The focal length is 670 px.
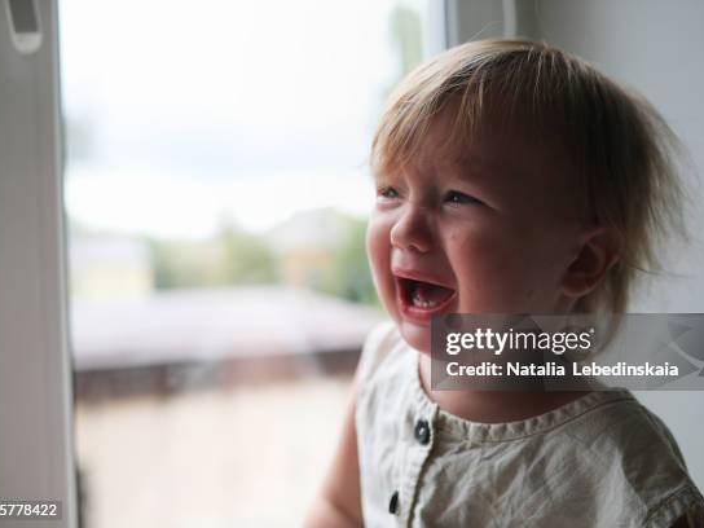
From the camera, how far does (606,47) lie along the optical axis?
52cm

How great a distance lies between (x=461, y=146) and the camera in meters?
0.48

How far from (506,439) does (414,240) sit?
0.55 ft

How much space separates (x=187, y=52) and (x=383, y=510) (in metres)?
0.46

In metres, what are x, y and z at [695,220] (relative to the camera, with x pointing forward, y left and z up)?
(0.48, -0.25, 0.03)

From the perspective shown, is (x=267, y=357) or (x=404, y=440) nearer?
(x=404, y=440)

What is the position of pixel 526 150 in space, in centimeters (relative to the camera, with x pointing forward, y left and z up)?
(46, -12, 8)

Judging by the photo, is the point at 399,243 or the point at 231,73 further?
the point at 231,73

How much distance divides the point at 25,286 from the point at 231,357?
0.95 ft

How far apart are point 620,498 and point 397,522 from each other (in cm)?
18

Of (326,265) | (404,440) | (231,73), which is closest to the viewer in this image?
(404,440)

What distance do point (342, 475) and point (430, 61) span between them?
389mm

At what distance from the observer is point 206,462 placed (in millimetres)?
803

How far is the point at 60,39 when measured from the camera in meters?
0.60

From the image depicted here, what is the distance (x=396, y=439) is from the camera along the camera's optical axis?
58 centimetres

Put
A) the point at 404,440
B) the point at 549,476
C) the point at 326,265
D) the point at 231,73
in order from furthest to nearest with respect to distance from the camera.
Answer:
the point at 326,265 > the point at 231,73 > the point at 404,440 > the point at 549,476

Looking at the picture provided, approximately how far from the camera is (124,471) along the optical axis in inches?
29.0

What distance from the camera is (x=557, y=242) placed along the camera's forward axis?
1.59 feet

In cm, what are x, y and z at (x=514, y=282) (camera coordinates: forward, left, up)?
(49, -12, -1)

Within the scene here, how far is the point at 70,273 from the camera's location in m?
0.65

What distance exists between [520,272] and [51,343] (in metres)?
0.41

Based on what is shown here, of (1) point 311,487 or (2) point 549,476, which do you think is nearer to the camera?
(2) point 549,476

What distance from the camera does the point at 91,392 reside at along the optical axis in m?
0.71
